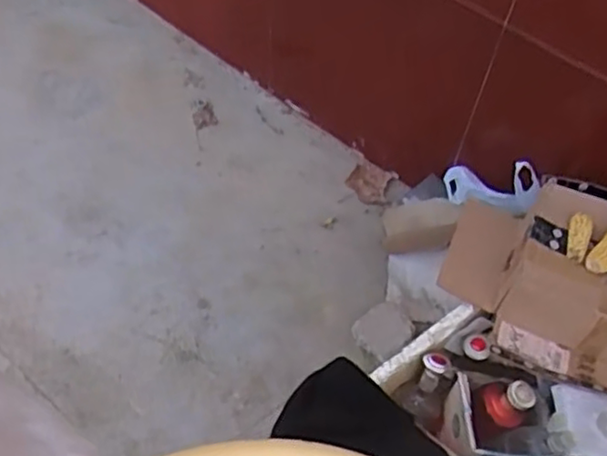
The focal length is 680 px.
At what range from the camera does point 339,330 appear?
1549 mm

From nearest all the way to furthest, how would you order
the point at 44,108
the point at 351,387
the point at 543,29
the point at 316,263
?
1. the point at 351,387
2. the point at 543,29
3. the point at 316,263
4. the point at 44,108

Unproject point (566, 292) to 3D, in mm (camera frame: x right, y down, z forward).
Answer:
(459, 112, 1183)

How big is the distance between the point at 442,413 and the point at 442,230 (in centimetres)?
49.3

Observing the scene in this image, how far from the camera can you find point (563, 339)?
1.216m

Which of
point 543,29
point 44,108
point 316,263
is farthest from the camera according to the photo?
point 44,108

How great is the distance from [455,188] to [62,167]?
3.240ft

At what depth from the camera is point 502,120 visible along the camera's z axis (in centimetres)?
163.7

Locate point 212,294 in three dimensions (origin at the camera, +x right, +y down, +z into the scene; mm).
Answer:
(-214, 156, 1605)

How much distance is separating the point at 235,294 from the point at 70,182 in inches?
20.81

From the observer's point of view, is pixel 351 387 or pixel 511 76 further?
pixel 511 76

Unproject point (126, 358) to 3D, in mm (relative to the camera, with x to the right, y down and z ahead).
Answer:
(-394, 291, 1512)

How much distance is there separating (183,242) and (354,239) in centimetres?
42.6

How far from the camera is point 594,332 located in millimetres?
1184

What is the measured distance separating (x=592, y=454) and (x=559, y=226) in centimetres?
40.3

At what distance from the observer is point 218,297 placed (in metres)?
1.600

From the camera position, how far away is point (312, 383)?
41.38 inches

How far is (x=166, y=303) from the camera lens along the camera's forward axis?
1588 mm

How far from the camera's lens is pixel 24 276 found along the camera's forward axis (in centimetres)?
158.7

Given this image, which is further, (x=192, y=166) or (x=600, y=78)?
(x=192, y=166)

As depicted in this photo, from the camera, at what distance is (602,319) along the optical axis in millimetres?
1160

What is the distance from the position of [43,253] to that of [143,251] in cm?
23.5

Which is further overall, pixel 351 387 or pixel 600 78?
pixel 600 78
